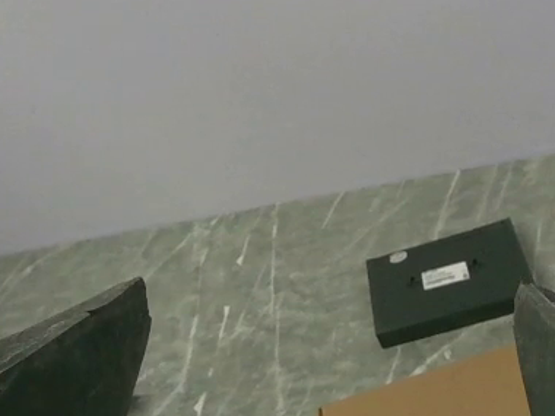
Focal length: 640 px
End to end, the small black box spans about 15.6 centimetres.
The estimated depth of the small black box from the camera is 62.7 centimetres.
